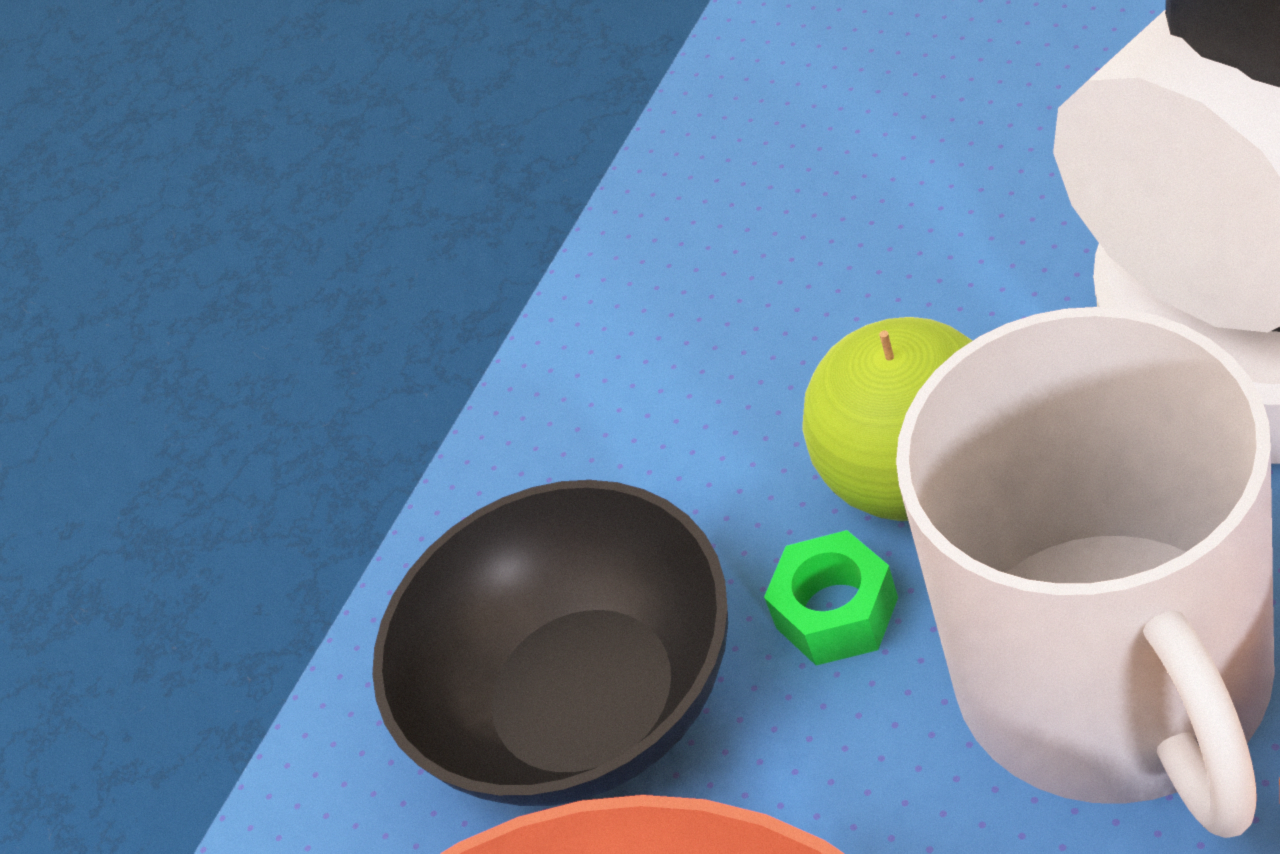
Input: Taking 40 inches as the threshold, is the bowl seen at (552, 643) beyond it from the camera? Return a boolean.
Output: false
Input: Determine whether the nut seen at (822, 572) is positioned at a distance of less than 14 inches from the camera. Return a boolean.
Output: false
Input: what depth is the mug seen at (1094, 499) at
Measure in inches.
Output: 20.2
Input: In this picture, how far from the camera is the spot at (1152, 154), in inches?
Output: 18.6
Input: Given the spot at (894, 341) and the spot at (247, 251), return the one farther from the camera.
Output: spot at (247, 251)
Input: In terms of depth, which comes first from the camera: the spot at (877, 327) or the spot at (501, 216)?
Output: spot at (877, 327)
